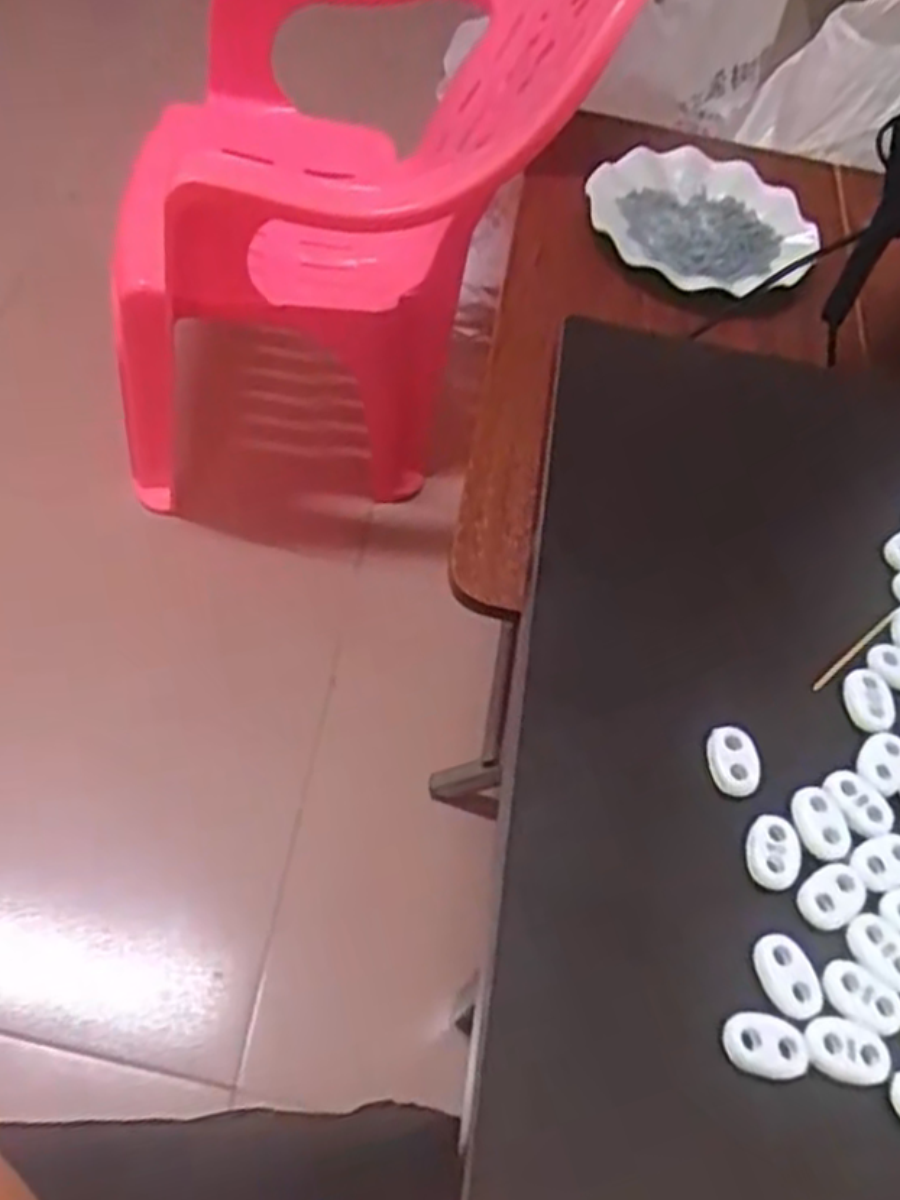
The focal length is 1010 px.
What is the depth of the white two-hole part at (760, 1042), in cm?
27.6
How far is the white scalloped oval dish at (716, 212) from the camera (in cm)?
84.6
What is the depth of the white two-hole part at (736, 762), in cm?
32.5
